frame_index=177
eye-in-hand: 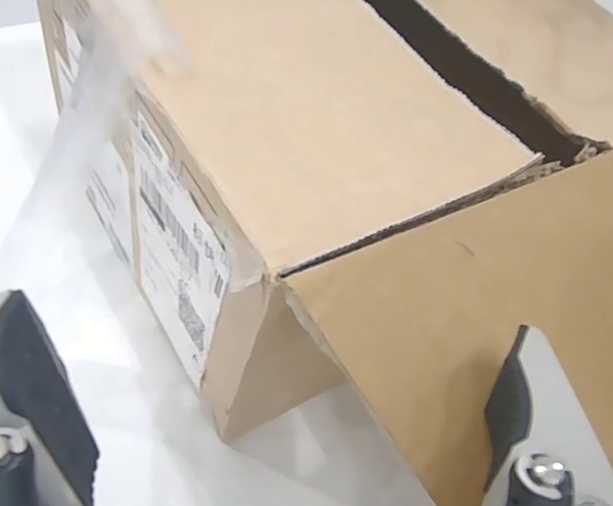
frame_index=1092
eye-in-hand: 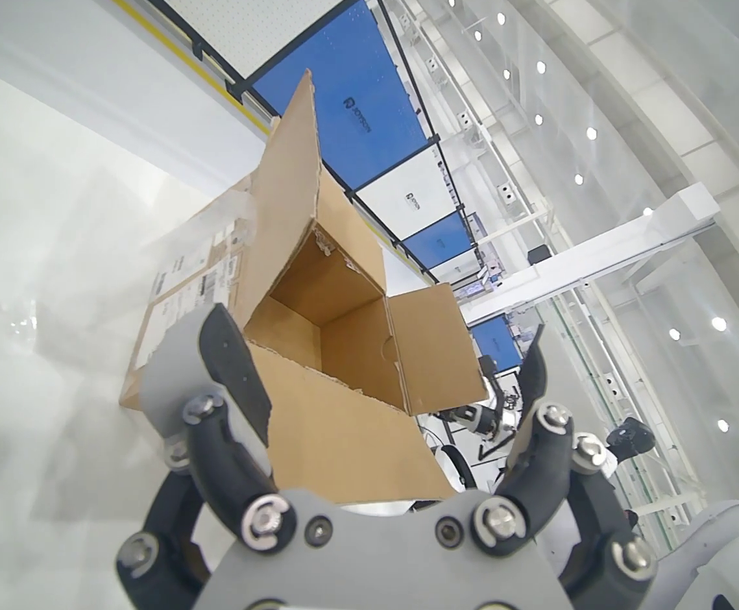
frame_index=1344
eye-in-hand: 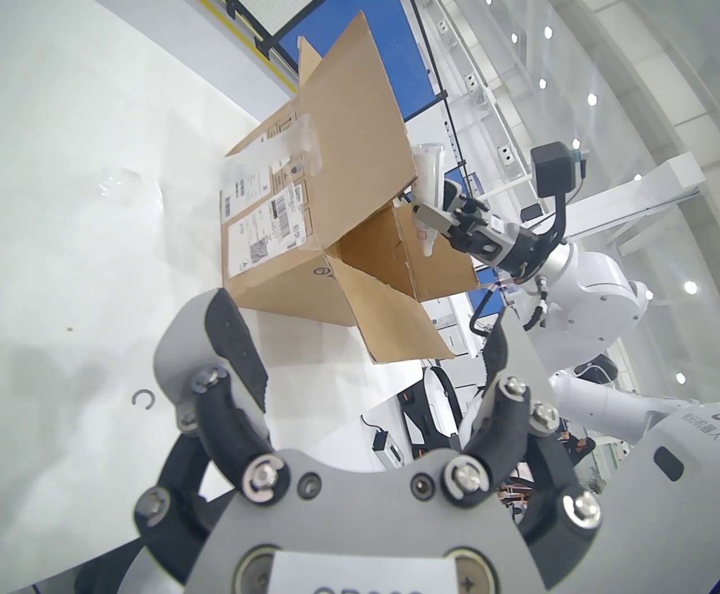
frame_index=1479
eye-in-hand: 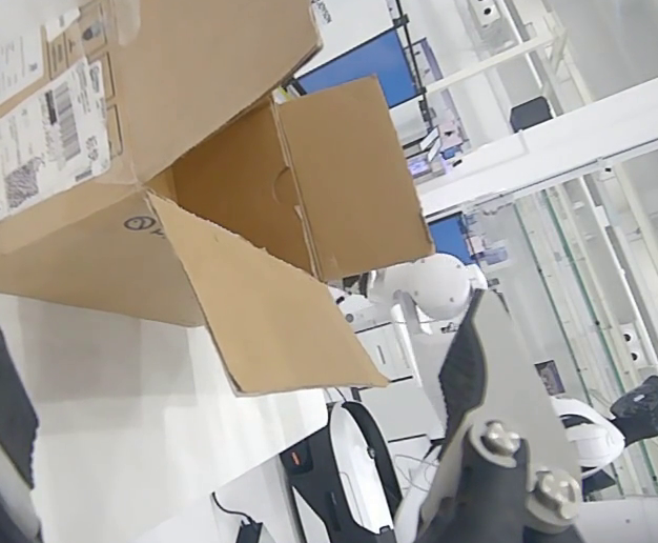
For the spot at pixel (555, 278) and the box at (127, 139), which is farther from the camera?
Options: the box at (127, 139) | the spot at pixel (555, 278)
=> the spot at pixel (555, 278)
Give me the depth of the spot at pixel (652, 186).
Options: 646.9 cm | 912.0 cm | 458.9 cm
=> 646.9 cm
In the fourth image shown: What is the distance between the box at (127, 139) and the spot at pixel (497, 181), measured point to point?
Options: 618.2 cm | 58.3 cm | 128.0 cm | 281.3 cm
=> 618.2 cm
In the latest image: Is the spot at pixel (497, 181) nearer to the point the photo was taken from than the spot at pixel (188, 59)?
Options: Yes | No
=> No
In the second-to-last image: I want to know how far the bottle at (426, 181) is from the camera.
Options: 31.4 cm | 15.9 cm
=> 31.4 cm
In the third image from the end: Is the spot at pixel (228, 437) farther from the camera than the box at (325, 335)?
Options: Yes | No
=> No
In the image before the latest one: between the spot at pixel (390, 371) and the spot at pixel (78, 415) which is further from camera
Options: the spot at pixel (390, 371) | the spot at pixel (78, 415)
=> the spot at pixel (390, 371)
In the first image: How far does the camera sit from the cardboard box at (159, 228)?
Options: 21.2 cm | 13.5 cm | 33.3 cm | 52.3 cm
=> 21.2 cm
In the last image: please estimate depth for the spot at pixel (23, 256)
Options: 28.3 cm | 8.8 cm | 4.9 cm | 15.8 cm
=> 28.3 cm
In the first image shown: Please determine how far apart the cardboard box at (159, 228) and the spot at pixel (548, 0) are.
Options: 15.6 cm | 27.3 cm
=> 27.3 cm
